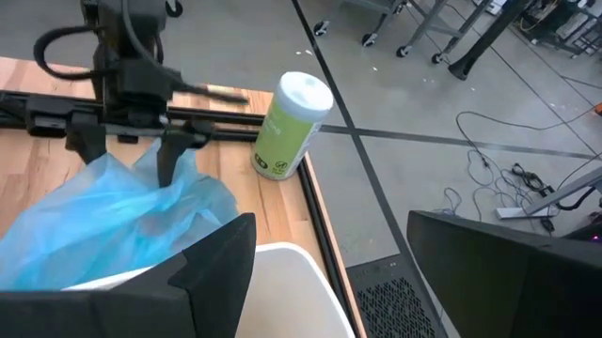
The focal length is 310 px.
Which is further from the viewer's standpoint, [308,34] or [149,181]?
[308,34]

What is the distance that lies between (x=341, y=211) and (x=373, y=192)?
0.298 meters

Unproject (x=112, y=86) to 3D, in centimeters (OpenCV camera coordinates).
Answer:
(-20.3, -9.0, 32.3)

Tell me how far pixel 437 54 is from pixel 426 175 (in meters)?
1.944

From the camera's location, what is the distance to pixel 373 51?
10.155 feet

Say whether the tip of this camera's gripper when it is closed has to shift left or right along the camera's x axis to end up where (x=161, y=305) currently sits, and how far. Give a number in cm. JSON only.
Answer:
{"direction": "left", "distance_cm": 3.6}

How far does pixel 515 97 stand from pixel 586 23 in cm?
279.8

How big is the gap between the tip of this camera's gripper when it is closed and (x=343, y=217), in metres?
1.603

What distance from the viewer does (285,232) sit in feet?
1.977

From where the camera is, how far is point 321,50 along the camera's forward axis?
2.714 m

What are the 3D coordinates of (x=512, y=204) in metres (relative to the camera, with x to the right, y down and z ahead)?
(1.634, 0.260, 2.342)

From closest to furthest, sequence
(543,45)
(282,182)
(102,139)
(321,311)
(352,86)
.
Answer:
(321,311) → (102,139) → (282,182) → (352,86) → (543,45)

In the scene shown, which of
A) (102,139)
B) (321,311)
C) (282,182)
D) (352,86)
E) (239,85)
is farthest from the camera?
(352,86)

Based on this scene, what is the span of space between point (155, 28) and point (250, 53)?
2.139 metres

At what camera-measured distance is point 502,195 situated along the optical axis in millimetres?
2366

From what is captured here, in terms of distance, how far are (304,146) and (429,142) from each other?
6.965ft

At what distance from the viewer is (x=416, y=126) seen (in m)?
2.523

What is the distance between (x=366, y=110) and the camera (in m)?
2.394

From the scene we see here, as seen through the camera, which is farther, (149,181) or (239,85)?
(239,85)

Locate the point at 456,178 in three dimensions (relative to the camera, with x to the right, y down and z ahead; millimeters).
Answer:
(1166, 61, 2280)

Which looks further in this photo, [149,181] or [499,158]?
[499,158]

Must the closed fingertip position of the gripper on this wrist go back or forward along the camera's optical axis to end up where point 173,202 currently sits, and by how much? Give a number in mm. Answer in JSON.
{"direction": "forward", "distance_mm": 242}

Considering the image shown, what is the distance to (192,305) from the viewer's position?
0.064m

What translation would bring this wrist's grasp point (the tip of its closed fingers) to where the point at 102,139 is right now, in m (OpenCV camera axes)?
(-0.216, -0.051, 0.202)

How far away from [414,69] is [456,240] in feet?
11.345

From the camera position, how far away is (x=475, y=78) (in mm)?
3631

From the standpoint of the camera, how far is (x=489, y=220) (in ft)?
6.970
